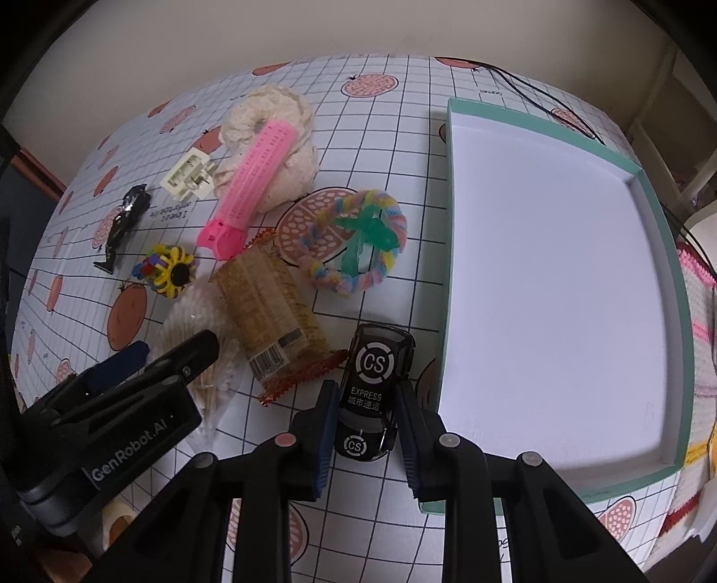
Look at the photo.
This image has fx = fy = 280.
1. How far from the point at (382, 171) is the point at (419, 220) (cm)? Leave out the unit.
5.5
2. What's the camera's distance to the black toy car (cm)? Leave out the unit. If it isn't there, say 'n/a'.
12.3
